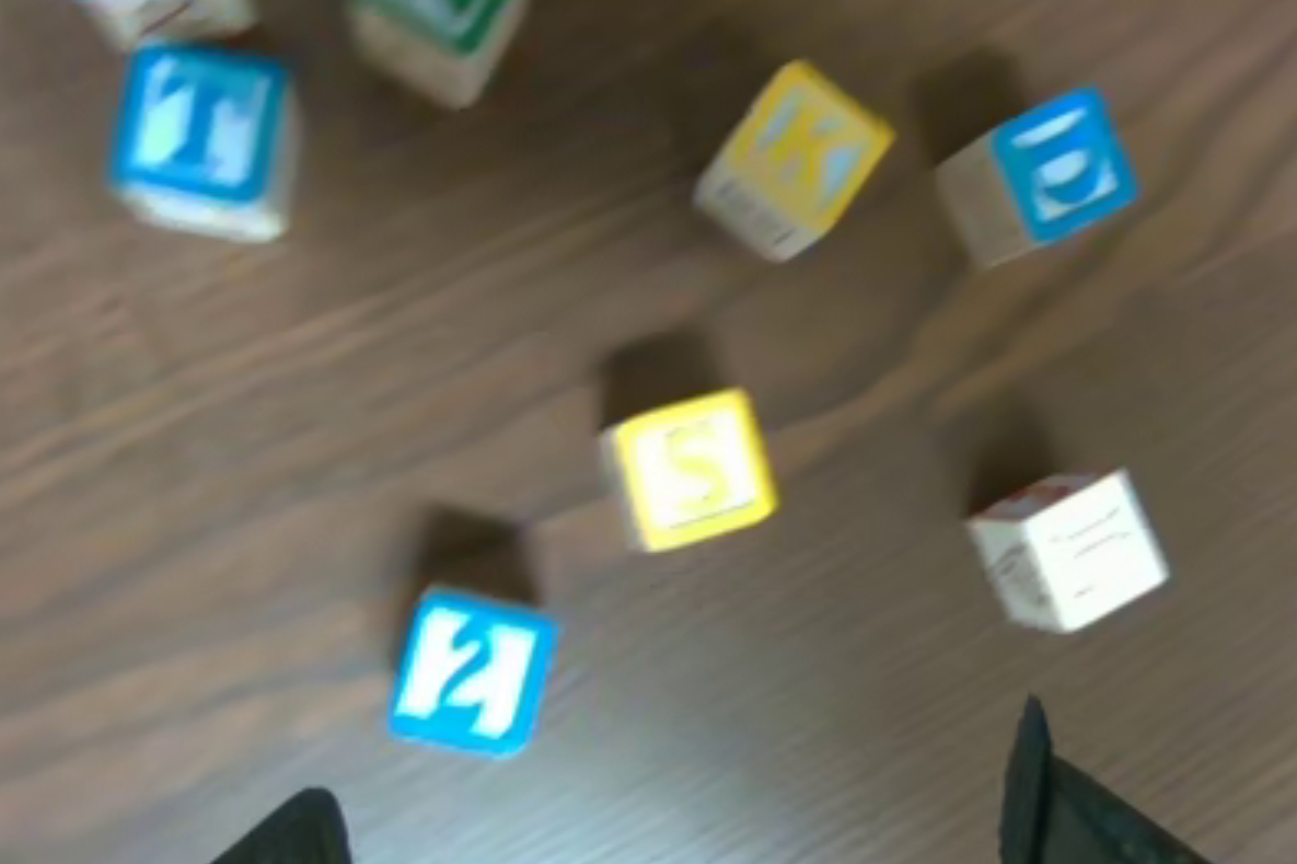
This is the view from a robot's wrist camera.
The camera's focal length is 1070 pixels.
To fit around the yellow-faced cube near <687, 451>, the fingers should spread 1.3 inches.
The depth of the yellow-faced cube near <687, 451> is 9.4 inches.
